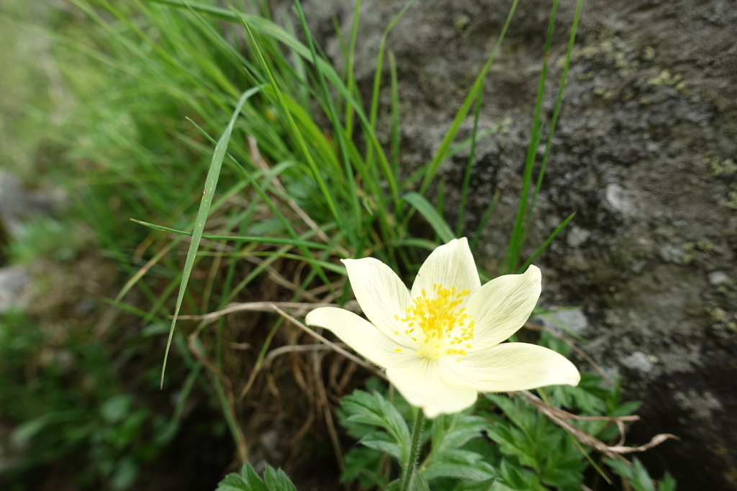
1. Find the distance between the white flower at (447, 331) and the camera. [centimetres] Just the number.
10.5
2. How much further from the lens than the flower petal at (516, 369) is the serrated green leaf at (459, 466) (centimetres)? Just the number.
2.0
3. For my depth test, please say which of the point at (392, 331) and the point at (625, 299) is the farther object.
point at (625, 299)
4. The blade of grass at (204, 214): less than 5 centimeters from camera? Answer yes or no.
No.
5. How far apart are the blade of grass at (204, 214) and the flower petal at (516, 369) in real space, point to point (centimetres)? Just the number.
7.0
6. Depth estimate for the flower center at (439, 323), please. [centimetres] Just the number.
10.5
